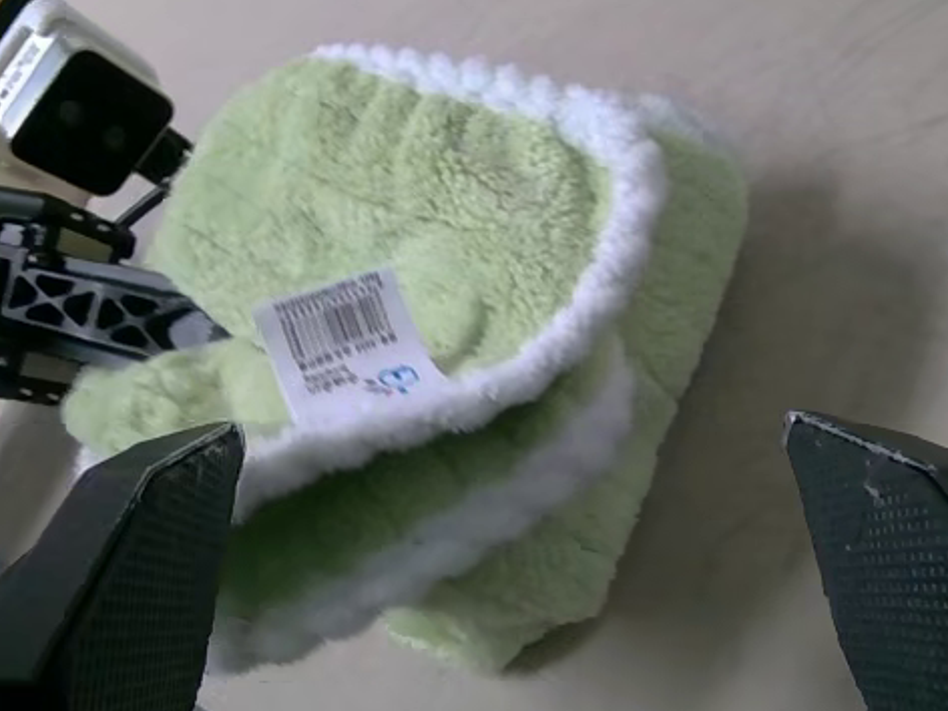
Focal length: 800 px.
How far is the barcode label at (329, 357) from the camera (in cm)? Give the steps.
Actual span ≈ 2.6 cm
Edges: (278, 376), (416, 327)
Span in pixels = √((416 - 278)² + (376 - 327)²) = 146 px
Depth = focal length × actual span / span in pixels = 800 × 2.6 / 146 = 14.2 cm
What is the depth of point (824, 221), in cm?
16.6
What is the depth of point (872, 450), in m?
0.082
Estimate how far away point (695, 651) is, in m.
0.140
